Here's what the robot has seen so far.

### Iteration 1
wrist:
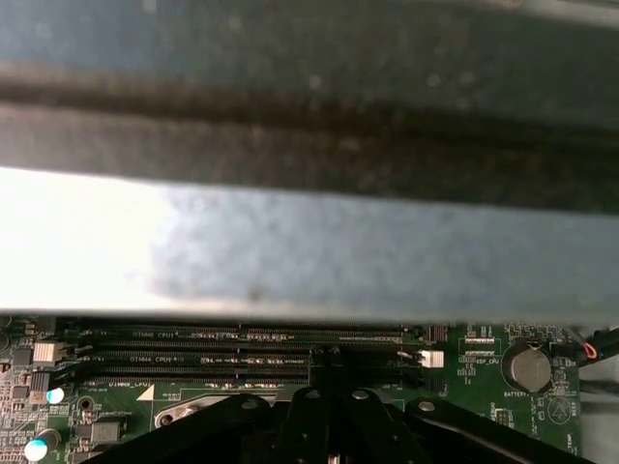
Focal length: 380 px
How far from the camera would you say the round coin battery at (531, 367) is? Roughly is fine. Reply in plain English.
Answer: In camera coordinates, the round coin battery at (531, 367) has a depth of 18 centimeters.
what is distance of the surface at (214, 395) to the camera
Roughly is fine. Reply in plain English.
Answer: The surface at (214, 395) sits 16 centimeters from the camera.
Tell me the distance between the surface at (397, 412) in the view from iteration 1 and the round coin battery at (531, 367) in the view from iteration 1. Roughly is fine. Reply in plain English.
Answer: In the real scene, the surface at (397, 412) in the view from iteration 1 and the round coin battery at (531, 367) in the view from iteration 1 are separated by 10 centimeters, point to point.

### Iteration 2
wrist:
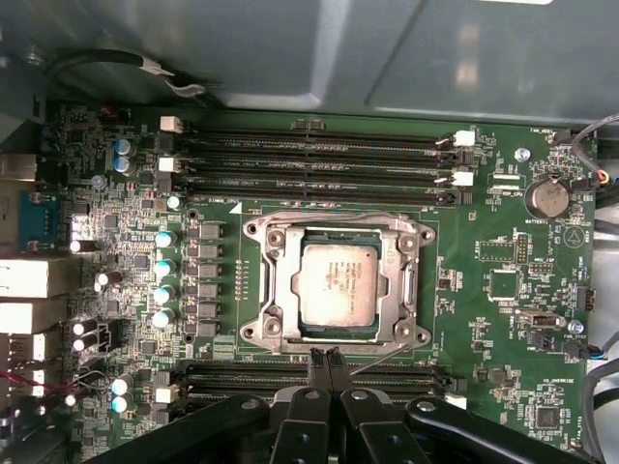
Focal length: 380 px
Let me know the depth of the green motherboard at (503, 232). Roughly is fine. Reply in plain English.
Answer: In this image, the depth of the green motherboard at (503, 232) is roughly 21 centimeters.
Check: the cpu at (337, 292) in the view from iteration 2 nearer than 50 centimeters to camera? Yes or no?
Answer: Yes.
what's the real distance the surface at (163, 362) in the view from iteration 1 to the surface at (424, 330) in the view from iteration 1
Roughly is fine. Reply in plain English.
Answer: The distance of the surface at (163, 362) in the view from iteration 1 from the surface at (424, 330) in the view from iteration 1 is about 11 centimeters.

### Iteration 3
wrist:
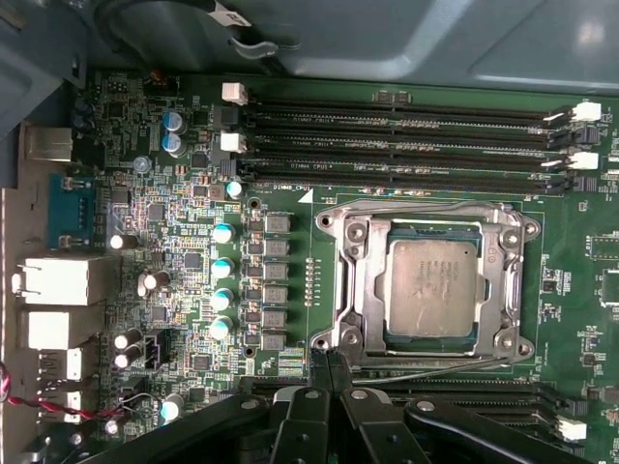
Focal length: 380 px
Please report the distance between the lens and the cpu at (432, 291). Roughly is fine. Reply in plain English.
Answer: From the lens, the cpu at (432, 291) is about 17 centimeters away.

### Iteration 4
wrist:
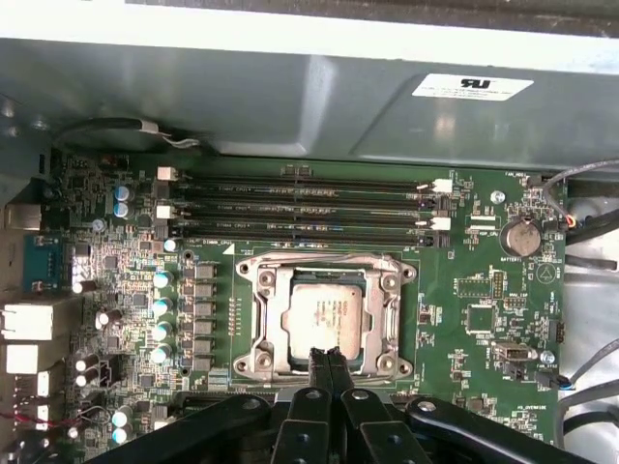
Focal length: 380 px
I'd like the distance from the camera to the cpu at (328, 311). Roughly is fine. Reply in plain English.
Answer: The range from the camera to the cpu at (328, 311) is 22 centimeters.
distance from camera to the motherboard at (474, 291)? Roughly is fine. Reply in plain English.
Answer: In camera coordinates, the motherboard at (474, 291) has a depth of 23 centimeters.
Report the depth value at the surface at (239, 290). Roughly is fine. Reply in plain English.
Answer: Seen from the camera, the surface at (239, 290) lies at a depth of 22 centimeters.
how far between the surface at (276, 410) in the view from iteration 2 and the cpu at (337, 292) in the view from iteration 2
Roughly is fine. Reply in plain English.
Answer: A string stretched from the surface at (276, 410) in the view from iteration 2 to the cpu at (337, 292) in the view from iteration 2 would measure 10 centimeters.
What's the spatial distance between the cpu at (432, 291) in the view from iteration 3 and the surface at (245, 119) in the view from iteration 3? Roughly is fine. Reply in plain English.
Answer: The actual distance between the cpu at (432, 291) in the view from iteration 3 and the surface at (245, 119) in the view from iteration 3 is close to 11 centimeters.
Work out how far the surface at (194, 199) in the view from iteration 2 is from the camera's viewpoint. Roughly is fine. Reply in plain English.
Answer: The photo places the surface at (194, 199) in the view from iteration 2 at a depth of 21 centimeters.
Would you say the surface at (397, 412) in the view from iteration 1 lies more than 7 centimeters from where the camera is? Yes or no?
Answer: Yes.
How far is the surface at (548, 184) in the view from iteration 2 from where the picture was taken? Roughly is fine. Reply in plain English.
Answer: From the look of it, the surface at (548, 184) in the view from iteration 2 is 21 centimeters from the camera.
